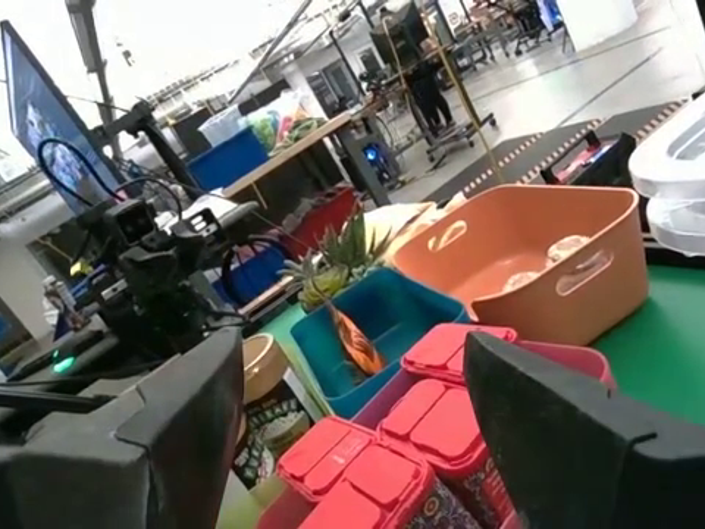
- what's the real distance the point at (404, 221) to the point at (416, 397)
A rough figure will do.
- 41 cm.
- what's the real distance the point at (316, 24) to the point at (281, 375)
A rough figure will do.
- 527 cm.
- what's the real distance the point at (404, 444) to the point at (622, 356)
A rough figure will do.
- 19 cm.
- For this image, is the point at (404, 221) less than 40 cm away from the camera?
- No.
